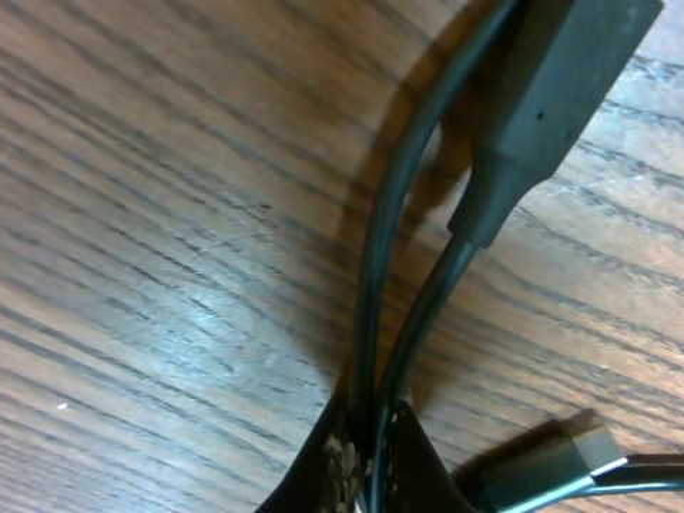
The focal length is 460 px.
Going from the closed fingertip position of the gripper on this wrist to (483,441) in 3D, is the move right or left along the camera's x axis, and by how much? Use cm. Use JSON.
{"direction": "right", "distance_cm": 2.4}

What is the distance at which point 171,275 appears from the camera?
0.086 metres

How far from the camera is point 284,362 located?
0.093 meters

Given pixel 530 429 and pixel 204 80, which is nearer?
pixel 204 80

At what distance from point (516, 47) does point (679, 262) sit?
0.163ft

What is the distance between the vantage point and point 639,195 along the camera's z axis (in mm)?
73

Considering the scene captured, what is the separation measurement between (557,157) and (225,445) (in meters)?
0.088

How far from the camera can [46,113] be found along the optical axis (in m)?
0.076

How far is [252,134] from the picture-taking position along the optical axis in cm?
7.4

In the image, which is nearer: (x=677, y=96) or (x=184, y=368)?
(x=677, y=96)

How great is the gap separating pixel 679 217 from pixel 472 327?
40 millimetres

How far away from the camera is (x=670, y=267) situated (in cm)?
7.7

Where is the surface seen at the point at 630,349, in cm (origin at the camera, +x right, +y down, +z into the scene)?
(5.6, 1.8, 8.5)

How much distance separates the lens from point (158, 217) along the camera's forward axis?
0.082 meters

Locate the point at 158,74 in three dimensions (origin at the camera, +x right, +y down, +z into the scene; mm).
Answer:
(-27, -27, 72)

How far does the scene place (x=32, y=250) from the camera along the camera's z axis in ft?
0.284

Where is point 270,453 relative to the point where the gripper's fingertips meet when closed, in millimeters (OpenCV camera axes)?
(-22, 10, 8)

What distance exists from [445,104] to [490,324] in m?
0.041

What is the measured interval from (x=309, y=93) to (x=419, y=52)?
0.017m

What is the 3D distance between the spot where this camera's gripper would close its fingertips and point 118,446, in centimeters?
5.7

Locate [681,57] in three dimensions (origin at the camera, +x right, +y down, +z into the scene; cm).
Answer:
(5.0, -2.9, 6.4)

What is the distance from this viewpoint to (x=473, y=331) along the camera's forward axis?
8.6 centimetres
